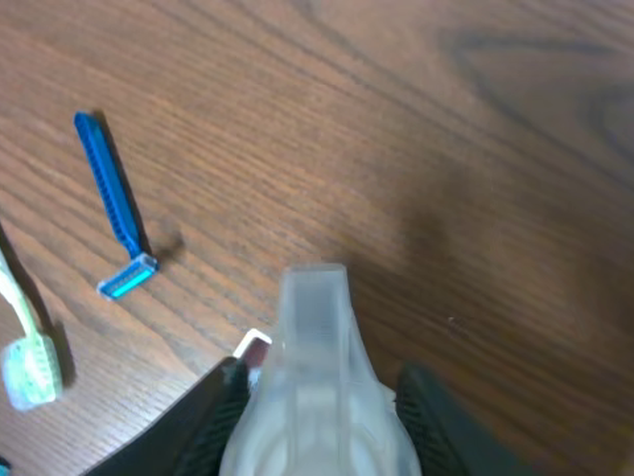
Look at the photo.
the green toothbrush at (x=28, y=356) side-to-side offset:
Left: 15.5 cm
sideways move to the blue handle at (x=116, y=205):
Left: 11.7 cm
axial distance tip to the green toothbrush at (x=28, y=356):
10.8 cm
end effector to the blue handle at (x=116, y=205) axial:
16.0 cm
